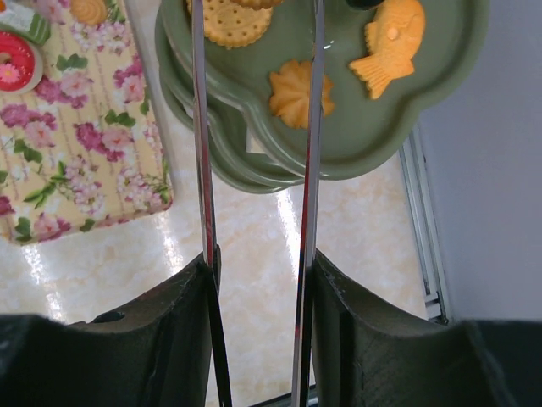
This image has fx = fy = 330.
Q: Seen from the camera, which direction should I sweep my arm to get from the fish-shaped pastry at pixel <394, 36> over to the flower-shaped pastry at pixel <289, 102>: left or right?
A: Left
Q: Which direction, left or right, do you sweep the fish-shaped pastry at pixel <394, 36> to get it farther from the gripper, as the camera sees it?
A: Right
